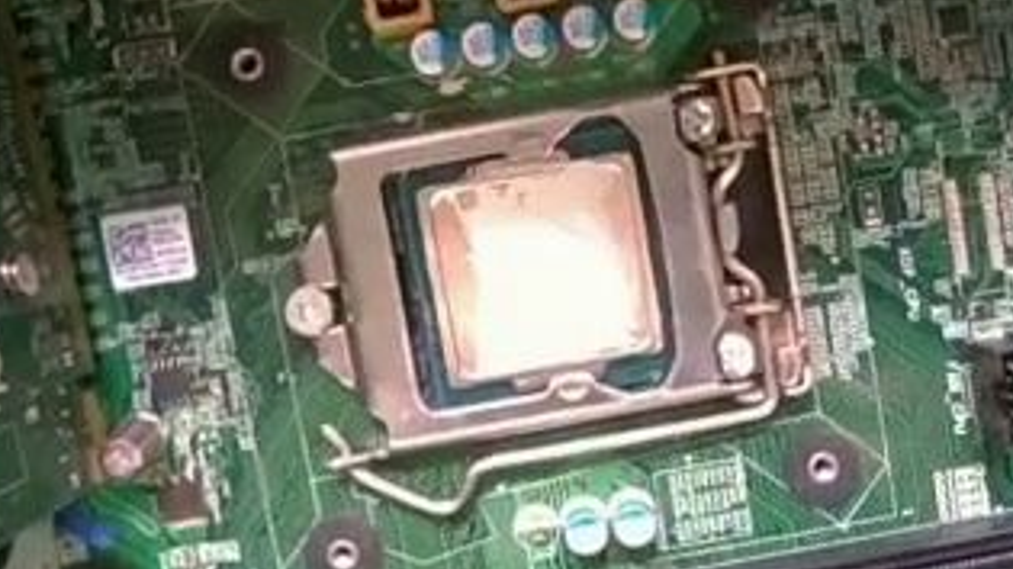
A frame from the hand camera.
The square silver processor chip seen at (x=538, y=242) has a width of 0.032 m.
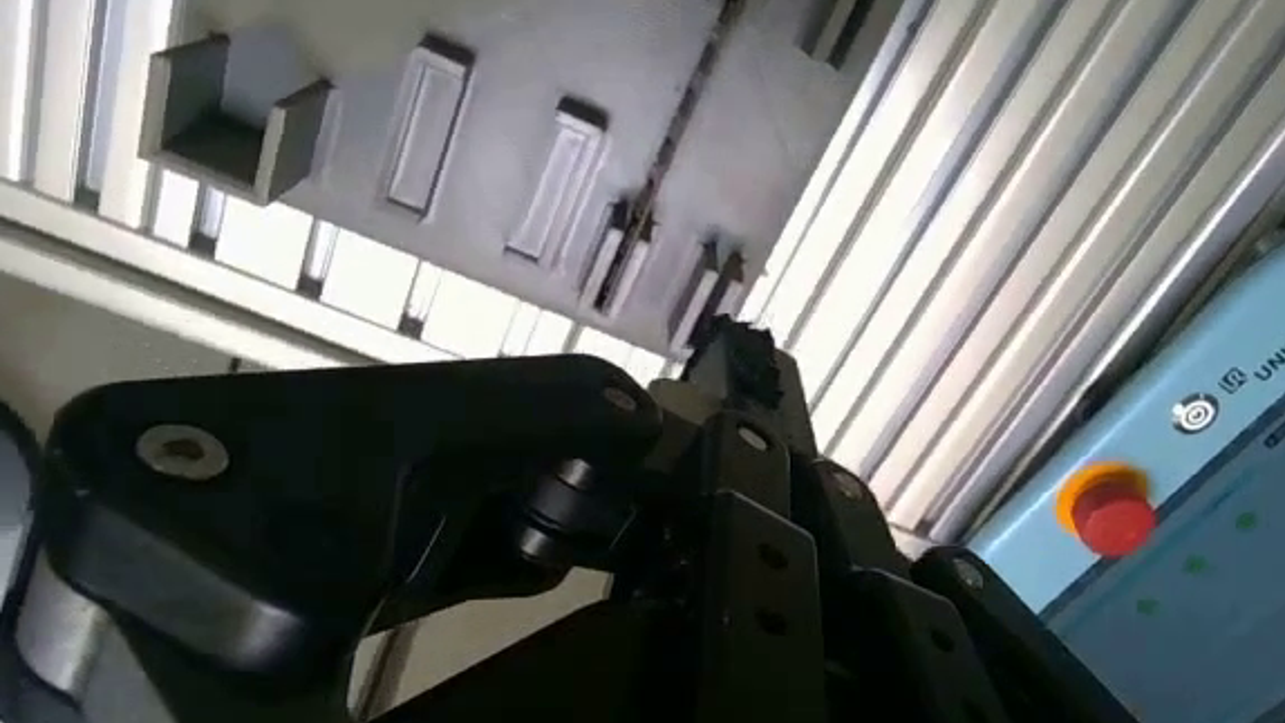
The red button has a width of 0.027 m.
